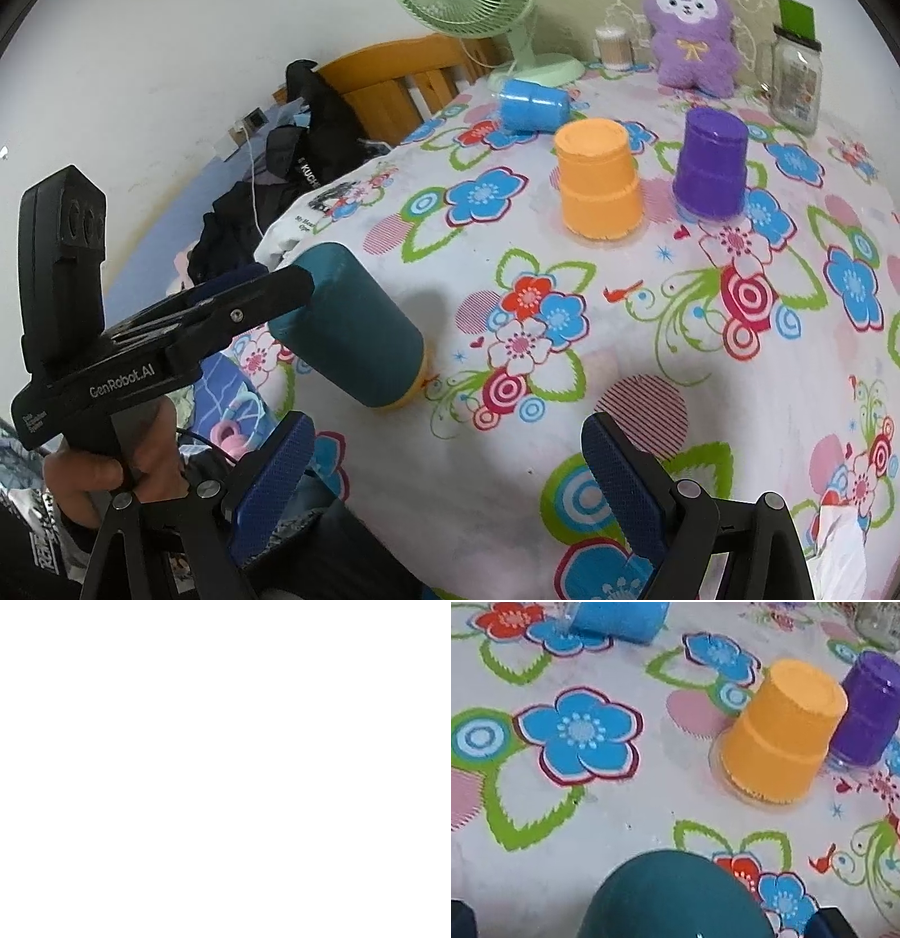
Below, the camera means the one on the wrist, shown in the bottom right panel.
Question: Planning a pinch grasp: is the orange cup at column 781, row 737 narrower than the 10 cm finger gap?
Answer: Yes.

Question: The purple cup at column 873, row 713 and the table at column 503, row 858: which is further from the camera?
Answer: The purple cup.

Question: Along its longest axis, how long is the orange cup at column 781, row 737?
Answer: 9.4 cm.

